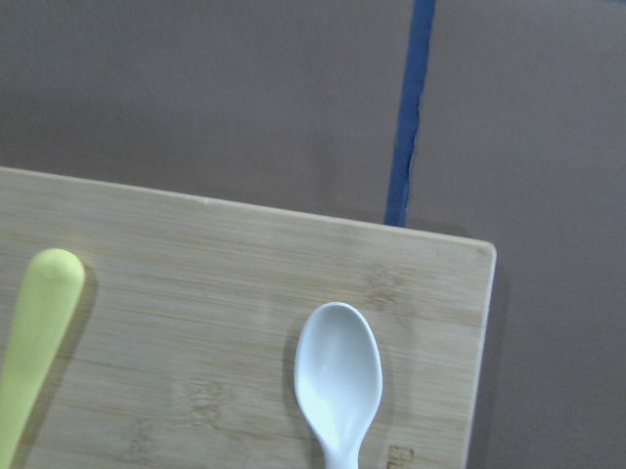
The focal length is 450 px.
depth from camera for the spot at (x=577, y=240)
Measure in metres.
0.181 m
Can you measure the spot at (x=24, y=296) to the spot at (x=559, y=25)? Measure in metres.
0.232 m
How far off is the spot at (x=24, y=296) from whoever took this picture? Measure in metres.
0.165 m
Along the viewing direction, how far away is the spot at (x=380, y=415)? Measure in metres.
0.170 m
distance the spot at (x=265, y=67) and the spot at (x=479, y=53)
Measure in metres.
0.087 m
